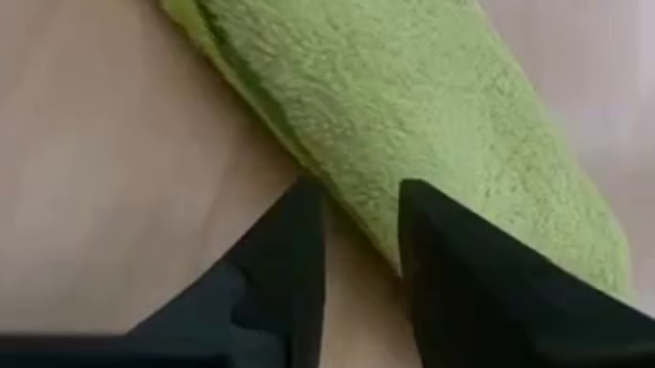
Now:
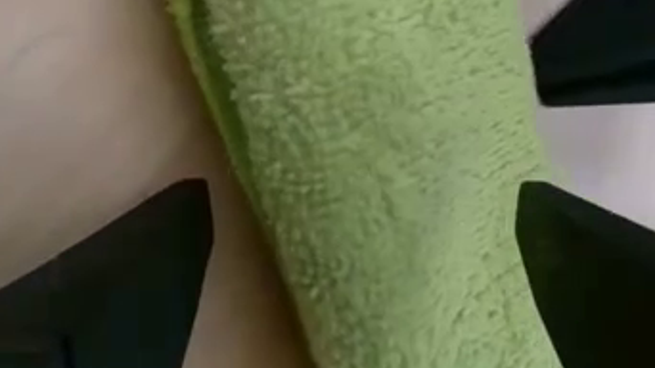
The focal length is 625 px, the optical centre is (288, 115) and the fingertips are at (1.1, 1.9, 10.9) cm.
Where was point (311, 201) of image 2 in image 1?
[346, 138]
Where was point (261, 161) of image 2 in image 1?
[299, 123]
